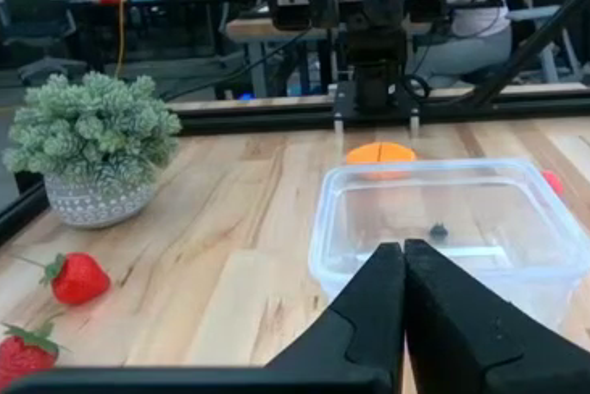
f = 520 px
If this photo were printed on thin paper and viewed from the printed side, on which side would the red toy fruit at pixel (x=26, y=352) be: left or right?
left

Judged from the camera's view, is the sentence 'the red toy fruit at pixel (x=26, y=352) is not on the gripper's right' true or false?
true

